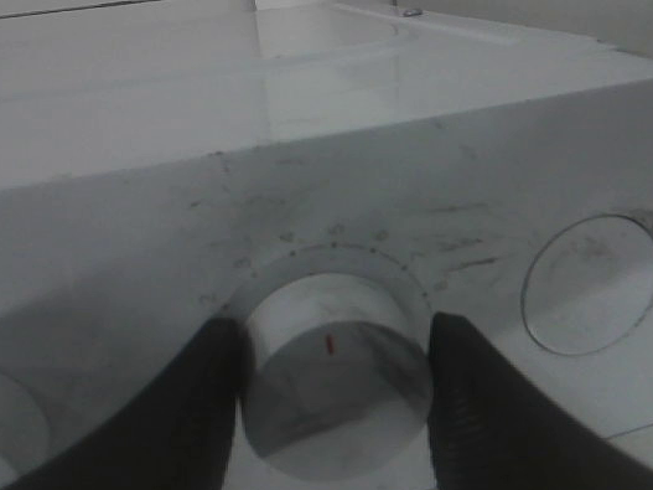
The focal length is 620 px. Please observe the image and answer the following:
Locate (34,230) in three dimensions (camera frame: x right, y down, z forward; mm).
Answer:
(-50, -3, 106)

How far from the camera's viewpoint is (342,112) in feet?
0.408

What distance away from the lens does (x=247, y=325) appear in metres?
0.120

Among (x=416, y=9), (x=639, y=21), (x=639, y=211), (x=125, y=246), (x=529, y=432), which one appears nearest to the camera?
(x=529, y=432)

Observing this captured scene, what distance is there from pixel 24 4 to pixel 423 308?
2.802ft

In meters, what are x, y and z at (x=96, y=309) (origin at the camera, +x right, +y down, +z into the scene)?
(-0.042, 0.012, 0.114)

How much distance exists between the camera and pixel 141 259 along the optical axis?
0.370 ft

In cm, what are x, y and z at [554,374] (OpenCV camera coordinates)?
(5.4, 3.0, 14.9)

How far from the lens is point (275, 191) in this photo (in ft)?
0.374

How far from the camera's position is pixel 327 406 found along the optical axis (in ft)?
0.374

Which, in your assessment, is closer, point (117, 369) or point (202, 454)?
point (202, 454)

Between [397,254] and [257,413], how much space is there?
0.040 metres

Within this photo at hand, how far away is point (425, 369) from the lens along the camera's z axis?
0.116 metres

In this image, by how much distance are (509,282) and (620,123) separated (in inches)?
1.57

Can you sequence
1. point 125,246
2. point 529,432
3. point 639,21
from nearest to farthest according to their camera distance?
point 529,432, point 125,246, point 639,21

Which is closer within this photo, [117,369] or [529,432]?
[529,432]

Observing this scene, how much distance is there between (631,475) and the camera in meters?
0.070

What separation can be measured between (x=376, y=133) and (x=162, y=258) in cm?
4.6

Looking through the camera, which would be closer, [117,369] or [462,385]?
[462,385]

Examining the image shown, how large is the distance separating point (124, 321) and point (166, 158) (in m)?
0.032

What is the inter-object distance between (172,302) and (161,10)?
0.845m

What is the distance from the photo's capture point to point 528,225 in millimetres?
130

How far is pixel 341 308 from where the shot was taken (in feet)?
0.369
